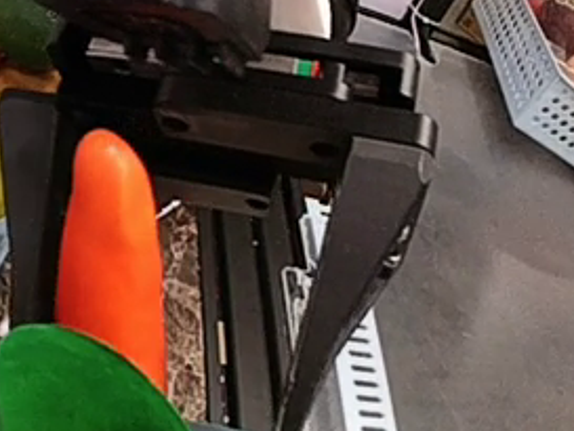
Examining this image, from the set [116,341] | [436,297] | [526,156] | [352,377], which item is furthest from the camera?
[526,156]

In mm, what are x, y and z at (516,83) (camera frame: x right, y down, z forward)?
(257, -143, 769)

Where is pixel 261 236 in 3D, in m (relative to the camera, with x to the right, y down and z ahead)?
(-0.017, 0.014, 0.498)

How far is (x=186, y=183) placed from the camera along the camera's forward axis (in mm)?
220

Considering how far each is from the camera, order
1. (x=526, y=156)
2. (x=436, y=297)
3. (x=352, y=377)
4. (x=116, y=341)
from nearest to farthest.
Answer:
(x=116, y=341), (x=352, y=377), (x=436, y=297), (x=526, y=156)

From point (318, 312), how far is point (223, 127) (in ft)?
0.17

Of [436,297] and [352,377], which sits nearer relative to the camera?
[352,377]

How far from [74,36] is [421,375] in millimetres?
364

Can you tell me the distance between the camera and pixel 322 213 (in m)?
0.54

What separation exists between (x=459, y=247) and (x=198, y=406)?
0.29 metres

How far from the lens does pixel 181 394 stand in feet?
1.27

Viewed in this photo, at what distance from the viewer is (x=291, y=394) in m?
0.17

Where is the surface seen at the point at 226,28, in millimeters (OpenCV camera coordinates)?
(-10, -32, 120)

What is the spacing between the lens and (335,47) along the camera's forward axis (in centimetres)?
17.9

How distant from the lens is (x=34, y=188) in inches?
6.97

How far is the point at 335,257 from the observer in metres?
0.17

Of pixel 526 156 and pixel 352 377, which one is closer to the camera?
pixel 352 377

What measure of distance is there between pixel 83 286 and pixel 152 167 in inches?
2.43

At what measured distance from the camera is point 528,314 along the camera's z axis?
581 millimetres

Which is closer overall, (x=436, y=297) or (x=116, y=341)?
(x=116, y=341)

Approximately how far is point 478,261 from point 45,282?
46.9cm

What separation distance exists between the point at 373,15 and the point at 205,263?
18.31 inches

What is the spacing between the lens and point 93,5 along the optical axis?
4.48 inches
